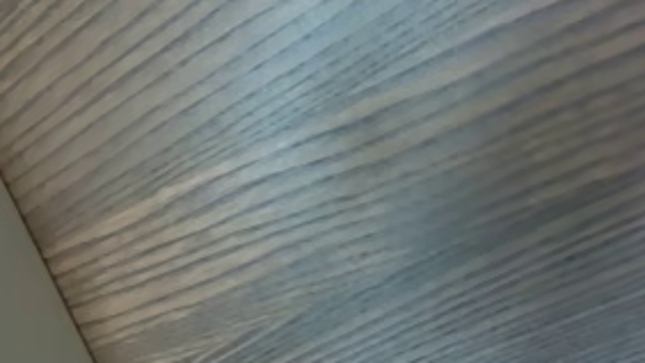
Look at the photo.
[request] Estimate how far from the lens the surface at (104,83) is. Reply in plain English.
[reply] The distance from the camera to the surface at (104,83) is 0.318m.
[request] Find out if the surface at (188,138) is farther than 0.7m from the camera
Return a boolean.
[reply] False
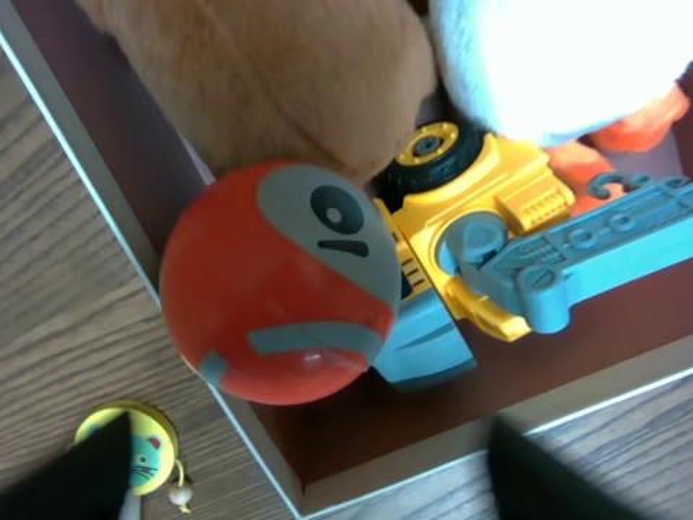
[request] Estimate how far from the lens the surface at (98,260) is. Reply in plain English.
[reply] The distance from the camera to the surface at (98,260) is 0.204m.
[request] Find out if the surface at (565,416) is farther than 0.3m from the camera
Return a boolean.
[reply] False
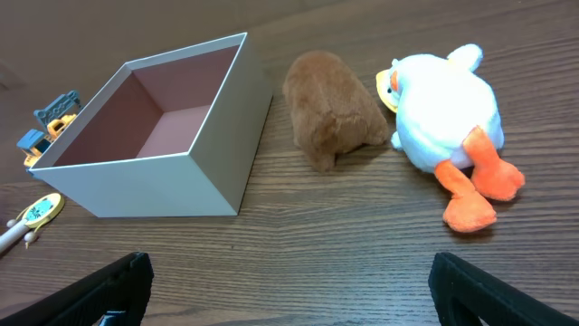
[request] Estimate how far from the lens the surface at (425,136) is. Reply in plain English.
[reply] The distance from the camera to the surface at (425,136) is 0.217m.
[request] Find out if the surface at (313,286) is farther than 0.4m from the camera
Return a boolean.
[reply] False
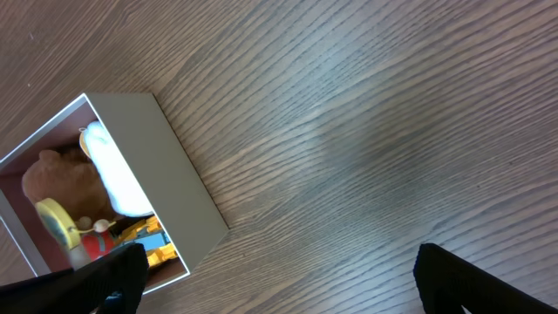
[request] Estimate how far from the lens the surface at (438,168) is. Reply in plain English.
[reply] The distance from the camera to the surface at (438,168) is 0.272m.
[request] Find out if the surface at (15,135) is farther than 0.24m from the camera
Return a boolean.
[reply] True
